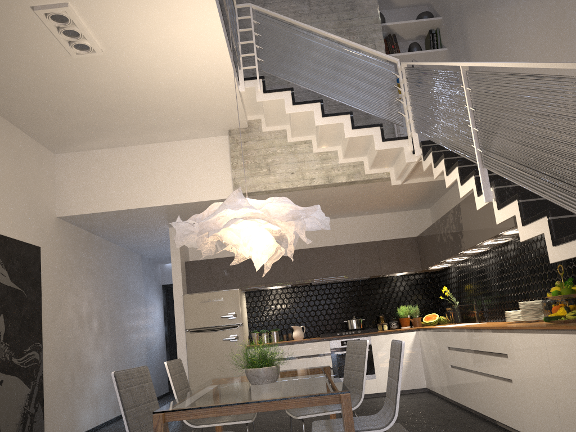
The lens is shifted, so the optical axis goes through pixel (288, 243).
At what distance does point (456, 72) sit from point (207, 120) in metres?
3.08

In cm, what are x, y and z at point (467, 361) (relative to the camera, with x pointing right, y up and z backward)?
(183, -121, -510)

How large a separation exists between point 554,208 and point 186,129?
14.5 ft

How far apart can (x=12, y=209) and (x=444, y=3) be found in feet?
18.7

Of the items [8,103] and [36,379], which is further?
[36,379]

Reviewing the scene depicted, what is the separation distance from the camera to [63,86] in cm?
474

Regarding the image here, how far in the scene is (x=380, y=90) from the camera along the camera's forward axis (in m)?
5.22

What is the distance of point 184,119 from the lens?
573 centimetres

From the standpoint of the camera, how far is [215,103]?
5424 millimetres

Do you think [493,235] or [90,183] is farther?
[90,183]

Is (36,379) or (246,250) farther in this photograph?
(36,379)

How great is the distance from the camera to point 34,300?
5.40 m

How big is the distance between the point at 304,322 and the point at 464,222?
10.5 feet

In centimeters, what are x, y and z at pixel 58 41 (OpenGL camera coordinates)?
(-187, 164, -406)

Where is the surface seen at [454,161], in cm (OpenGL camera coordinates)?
(140, 69, -421)

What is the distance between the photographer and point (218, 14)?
12.9 feet

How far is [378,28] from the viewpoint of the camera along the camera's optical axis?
6.31 metres

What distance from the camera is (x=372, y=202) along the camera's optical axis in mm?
7206

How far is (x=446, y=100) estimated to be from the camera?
3877 mm

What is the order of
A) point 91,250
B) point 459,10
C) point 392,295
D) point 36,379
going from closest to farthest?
1. point 36,379
2. point 459,10
3. point 91,250
4. point 392,295

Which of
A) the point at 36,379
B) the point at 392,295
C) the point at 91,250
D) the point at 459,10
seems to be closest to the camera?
the point at 36,379

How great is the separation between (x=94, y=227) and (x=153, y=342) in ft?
11.4

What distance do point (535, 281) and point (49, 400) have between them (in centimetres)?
525
